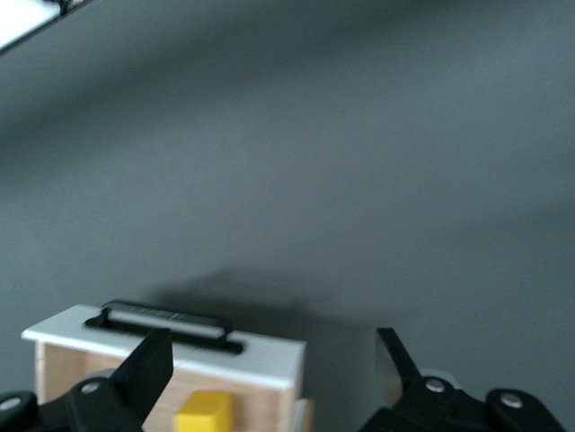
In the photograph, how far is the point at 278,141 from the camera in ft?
1.538

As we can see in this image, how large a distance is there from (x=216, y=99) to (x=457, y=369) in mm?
508

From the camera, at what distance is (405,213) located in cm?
46.1

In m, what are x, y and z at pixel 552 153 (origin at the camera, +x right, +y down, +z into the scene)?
(0.320, -0.078, 0.419)

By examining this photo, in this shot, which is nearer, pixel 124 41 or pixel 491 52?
pixel 491 52

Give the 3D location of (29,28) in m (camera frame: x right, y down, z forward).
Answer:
(-0.372, -0.269, 0.492)

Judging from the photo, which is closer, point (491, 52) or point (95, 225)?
point (491, 52)

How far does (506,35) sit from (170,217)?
0.493 meters

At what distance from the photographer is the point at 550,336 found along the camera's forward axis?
46.3 centimetres

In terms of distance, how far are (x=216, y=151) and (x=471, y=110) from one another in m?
0.334

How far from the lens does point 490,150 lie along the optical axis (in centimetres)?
42.9

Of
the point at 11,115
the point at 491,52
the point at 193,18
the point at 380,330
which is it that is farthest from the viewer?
the point at 11,115

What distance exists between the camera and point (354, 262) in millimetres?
486

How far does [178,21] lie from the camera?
458 millimetres

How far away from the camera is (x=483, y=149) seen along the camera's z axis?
43.0 cm

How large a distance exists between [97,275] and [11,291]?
0.175 m

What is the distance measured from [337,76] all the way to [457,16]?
0.153 meters

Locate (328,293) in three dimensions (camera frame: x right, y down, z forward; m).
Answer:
(0.056, 0.110, 0.502)

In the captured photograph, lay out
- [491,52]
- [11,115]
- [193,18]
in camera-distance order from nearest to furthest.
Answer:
[491,52]
[193,18]
[11,115]

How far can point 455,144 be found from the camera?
434mm

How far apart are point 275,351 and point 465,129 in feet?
1.163

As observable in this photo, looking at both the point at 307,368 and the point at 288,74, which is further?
the point at 307,368

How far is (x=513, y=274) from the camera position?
455mm
